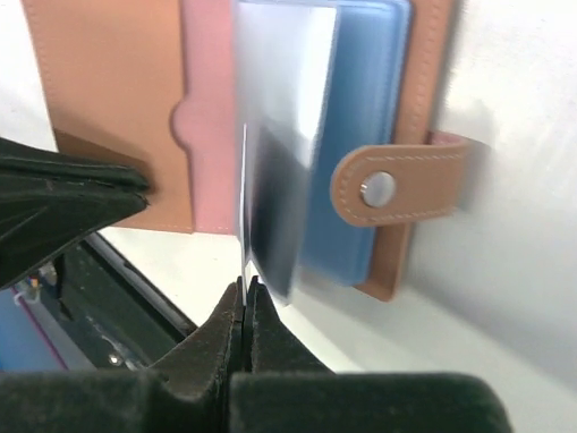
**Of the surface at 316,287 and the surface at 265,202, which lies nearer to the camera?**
surface at 265,202

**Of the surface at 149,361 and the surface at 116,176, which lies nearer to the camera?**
surface at 116,176

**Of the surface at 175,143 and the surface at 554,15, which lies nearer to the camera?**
surface at 554,15

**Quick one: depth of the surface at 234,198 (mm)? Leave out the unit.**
193

